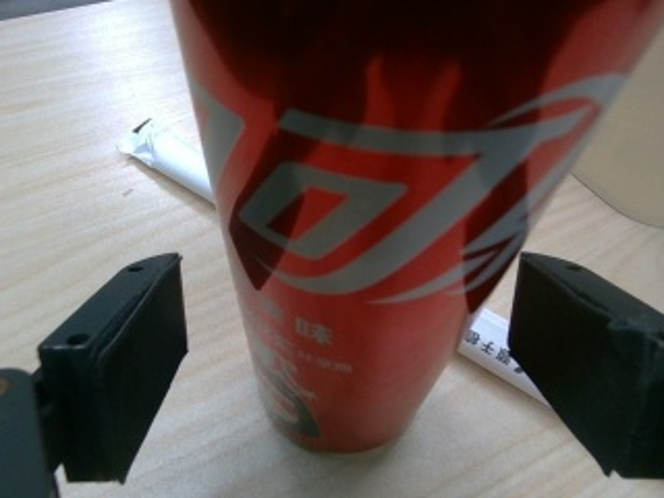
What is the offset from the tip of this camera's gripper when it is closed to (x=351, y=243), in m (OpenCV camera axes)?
(-0.003, -0.008, -0.049)

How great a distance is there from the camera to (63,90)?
0.251 m

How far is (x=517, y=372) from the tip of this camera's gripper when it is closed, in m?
0.075

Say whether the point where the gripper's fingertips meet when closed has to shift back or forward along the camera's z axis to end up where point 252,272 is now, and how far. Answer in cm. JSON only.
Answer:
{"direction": "back", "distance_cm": 3.4}

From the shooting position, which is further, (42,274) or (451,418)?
(42,274)

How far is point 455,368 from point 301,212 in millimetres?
119

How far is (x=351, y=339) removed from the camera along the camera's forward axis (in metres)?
0.082

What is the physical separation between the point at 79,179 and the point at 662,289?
260mm

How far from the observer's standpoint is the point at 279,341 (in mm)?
91

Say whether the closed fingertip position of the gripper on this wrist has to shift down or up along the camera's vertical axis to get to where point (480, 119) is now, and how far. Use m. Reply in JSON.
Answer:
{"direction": "up", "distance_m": 0.022}

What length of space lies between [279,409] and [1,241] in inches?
5.79

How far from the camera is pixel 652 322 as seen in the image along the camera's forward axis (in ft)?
0.233

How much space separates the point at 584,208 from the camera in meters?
0.212

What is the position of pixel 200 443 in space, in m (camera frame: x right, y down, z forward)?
(-0.042, 0.062, 0.142)

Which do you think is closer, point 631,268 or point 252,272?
point 252,272

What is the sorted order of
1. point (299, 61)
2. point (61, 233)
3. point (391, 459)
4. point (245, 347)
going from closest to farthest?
1. point (299, 61)
2. point (391, 459)
3. point (245, 347)
4. point (61, 233)

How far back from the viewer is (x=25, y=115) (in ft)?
0.775

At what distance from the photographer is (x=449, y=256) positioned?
0.068m

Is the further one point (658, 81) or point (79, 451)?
point (658, 81)

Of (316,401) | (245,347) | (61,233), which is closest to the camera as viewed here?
(316,401)

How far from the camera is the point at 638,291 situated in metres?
0.185

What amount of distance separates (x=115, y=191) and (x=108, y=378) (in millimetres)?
163

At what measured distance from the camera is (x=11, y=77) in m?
0.256

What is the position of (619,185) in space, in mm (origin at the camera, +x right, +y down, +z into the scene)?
(129, -28, 206)

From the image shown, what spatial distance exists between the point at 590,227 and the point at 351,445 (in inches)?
5.83

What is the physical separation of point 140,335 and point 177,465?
0.274ft

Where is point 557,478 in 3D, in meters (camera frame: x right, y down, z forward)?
(0.070, 0.071, 0.141)
